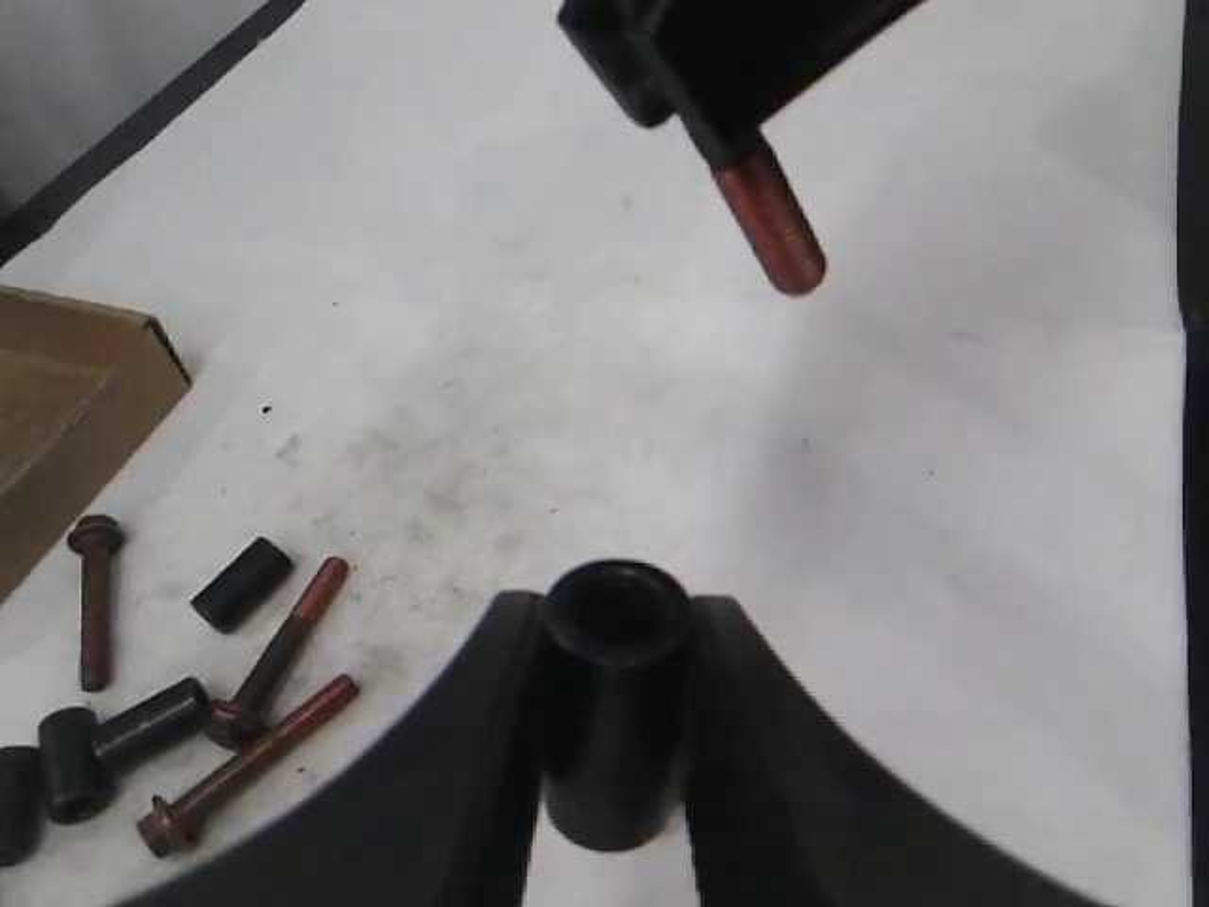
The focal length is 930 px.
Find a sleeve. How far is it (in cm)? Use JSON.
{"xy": [614, 747], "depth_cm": 10.6}
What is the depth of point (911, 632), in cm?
30.2
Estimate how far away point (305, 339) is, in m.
0.455
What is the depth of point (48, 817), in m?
0.296
